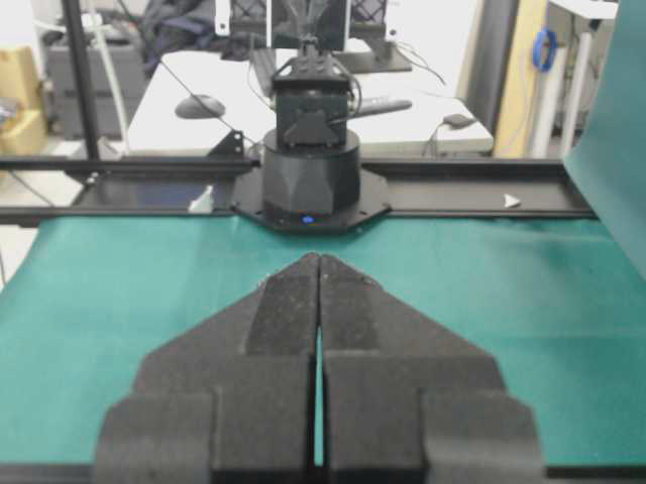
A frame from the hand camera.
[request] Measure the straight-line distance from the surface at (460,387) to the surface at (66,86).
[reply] Around 3.320 meters.
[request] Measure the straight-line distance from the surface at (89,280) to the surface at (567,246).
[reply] Around 0.538 meters.
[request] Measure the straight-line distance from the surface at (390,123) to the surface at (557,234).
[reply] Around 0.464 meters.
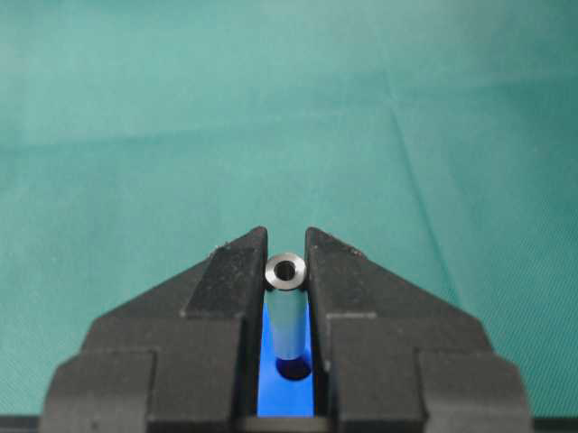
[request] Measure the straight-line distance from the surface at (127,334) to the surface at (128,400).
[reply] Around 0.014 meters.
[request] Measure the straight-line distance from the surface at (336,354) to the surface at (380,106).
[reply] Around 0.274 meters.
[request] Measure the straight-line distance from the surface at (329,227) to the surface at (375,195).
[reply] Around 0.032 meters.
